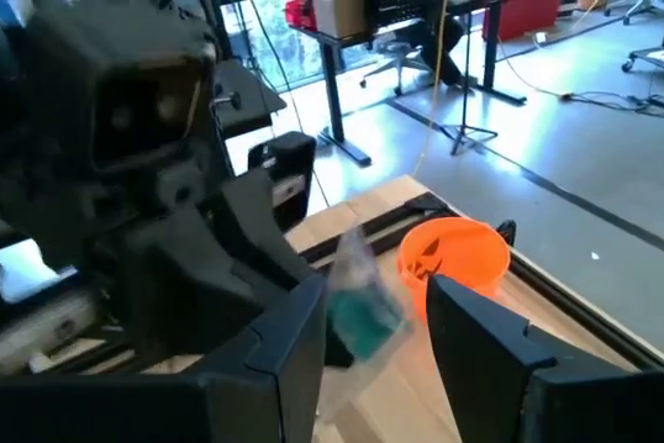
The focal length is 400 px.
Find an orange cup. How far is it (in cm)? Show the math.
Position in the image: (453, 247)
Endpoints: (404, 281), (504, 242)
Apparent span = √((504 − 404)² + (281 − 242)²) = 107 px
Physical span ≈ 15.0 cm
Depth = focal length × physical span / apparent span = 400 × 15.0 / 107 = 56.1 cm
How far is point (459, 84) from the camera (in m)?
3.334
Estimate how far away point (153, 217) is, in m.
0.149
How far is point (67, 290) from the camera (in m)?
0.131
